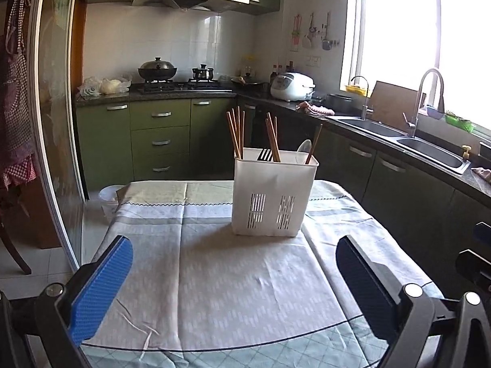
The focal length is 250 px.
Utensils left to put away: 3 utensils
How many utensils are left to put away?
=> There are 3 utensils left to put away.
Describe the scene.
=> A kitchen with dark green cabinets and a dark countertop surrounds a table covered with a pale cloth. A white slotted holder with chopsticks and other utensils stands on the table. Pots sit on the stove at the back, and a metal sink is below the bright window on the right.
Does a 2 in opening suffice to grasp the white slotted utensil holder at [274, 194] across its width?
=> No
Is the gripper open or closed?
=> The gripper is open.
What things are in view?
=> A cloth-covered table, a white holder with chopsticks, a fork and a spoon, green cabinets, a stove with pots, a rice cooker, a sink with a faucet, and a window are in view.
